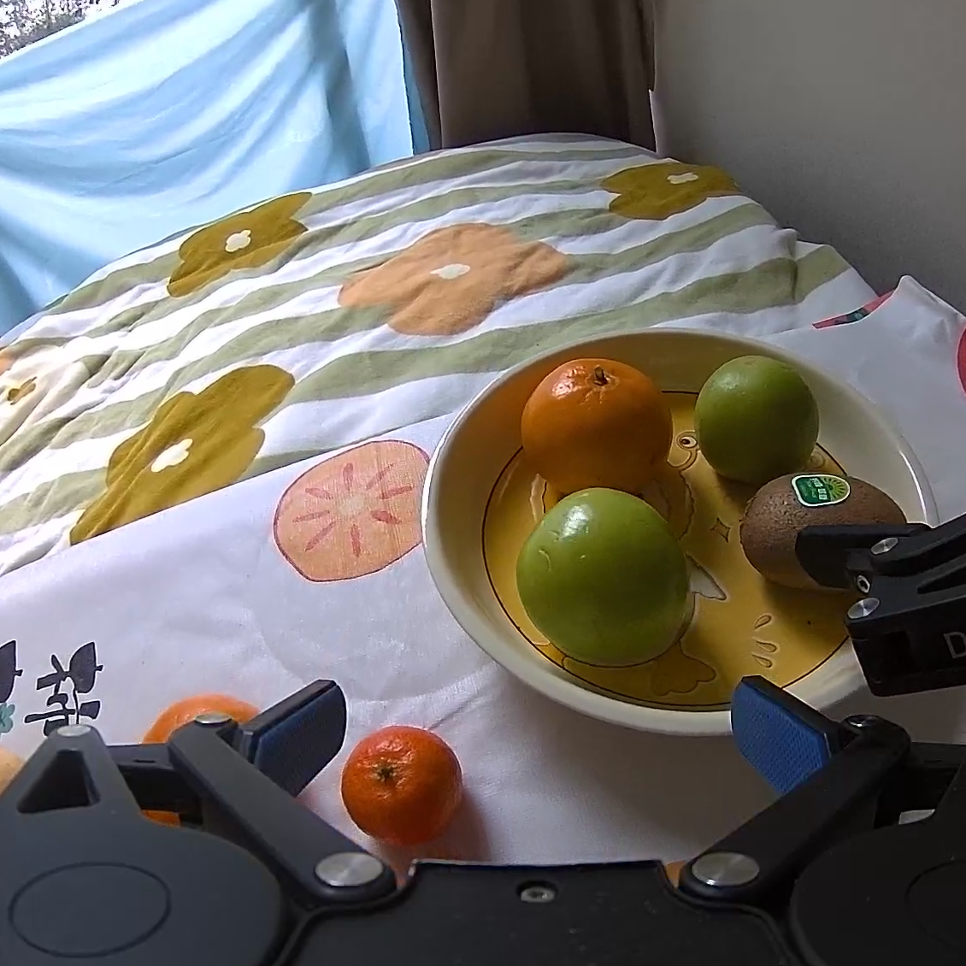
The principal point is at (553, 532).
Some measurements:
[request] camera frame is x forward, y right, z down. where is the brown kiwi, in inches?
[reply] (8.4, 3.3, -0.4)
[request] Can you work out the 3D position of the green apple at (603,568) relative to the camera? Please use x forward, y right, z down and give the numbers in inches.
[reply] (7.5, 0.8, 0.3)
